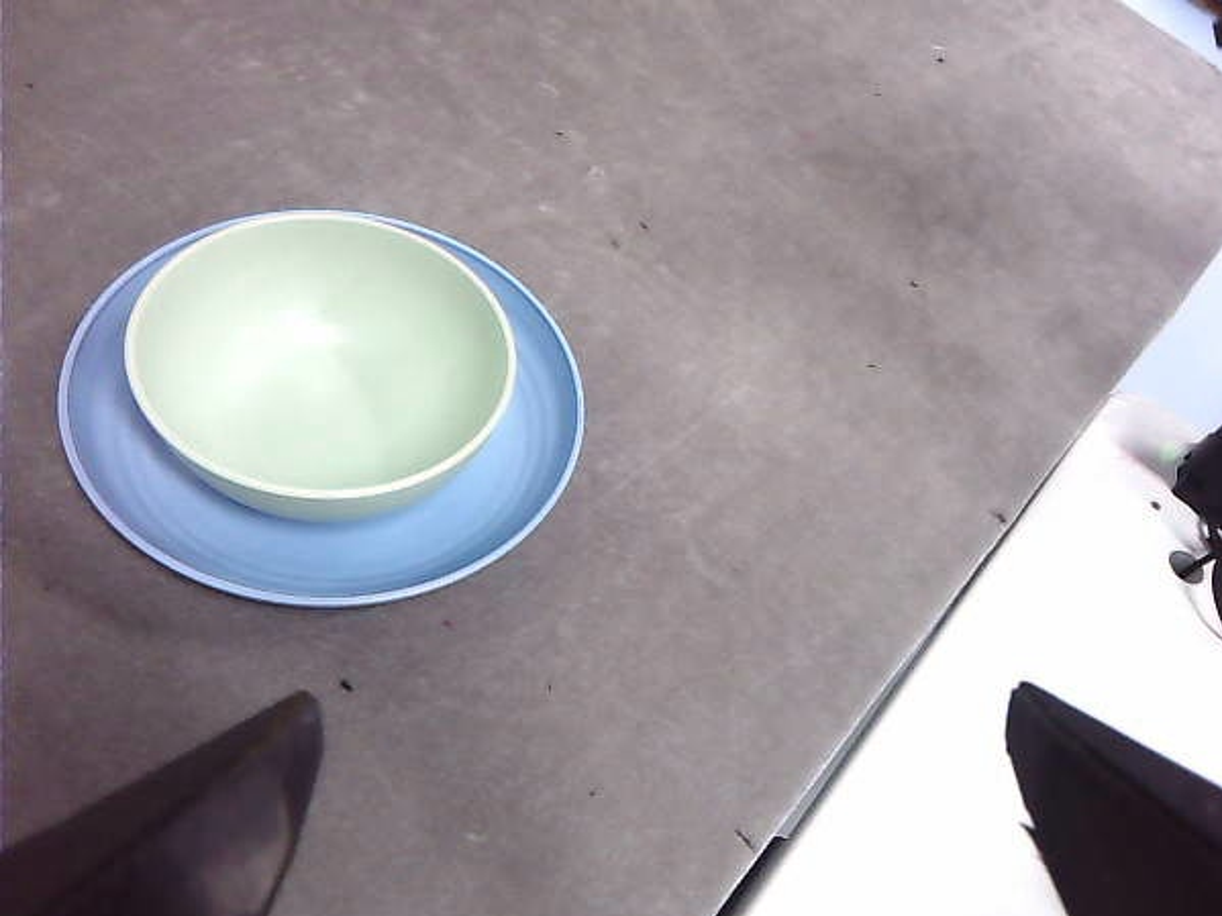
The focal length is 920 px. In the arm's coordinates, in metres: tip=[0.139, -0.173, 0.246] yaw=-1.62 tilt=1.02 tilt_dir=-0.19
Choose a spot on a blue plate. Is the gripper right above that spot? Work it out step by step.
Blue plate: at (247, 551)
Where the gripper would land: below the picture
Gap right in the picture ≈ -0.116 m
Gap up in the picture ≈ 0.144 m
Picture right, in the arm's axes = (cos(yaw), sin(yaw)) = (cos(-1.62), sin(-1.62)) = (-0.049, -0.999)
Picture up, in the arm's axes = (-sin(yaw), cos(yaw)) = (0.999, -0.049)
Move = gap right × picture right + gap up × picture up = -0.116 × (-0.049, -0.999) + 0.144 × (0.999, -0.049) = (0.150, 0.109) m
Target = tip + move = (0.139, -0.173) + (0.150, 0.109) = (0.289, -0.064) m
Distance to move = √(0.150² + 0.109²) = 0.185 m
Lined up (within 0.02 m)? 0.185 ≥ 0.02, so no
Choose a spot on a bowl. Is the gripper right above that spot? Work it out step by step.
Bowl: at (323, 362)
Where the gripper would land: below the picture
Gap right in the picture ≈ -0.109 m
Gap up in the picture ≈ 0.243 m
Picture right, in the arm's axes = (cos(yaw), sin(yaw)) = (cos(-1.62), sin(-1.62)) = (-0.049, -0.999)
Picture up, in the arm's axes = (-sin(yaw), cos(yaw)) = (0.999, -0.049)
Move = gap right × picture right + gap up × picture up = -0.109 × (-0.049, -0.999) + 0.243 × (0.999, -0.049) = (0.248, 0.097) m
Target = tip + move = (0.139, -0.173) + (0.248, 0.097) = (0.387, -0.076) m
Distance to move = √(0.248² + 0.097²) = 0.266 m
Lined up (within 0.02 m)? 0.266 ≥ 0.02, so no
